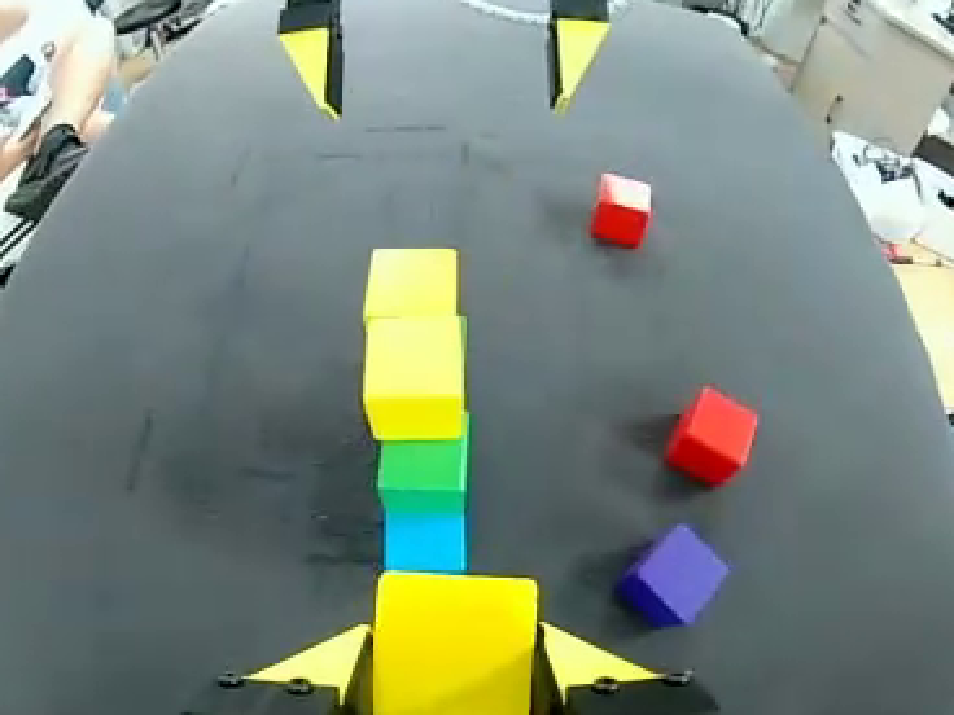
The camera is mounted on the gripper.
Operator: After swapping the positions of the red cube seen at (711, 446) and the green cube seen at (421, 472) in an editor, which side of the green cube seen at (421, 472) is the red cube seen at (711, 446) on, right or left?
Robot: Left.
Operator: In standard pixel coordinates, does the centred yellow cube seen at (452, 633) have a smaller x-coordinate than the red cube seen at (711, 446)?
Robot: Yes.
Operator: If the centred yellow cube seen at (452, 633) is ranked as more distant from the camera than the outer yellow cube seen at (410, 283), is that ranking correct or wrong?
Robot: Wrong.
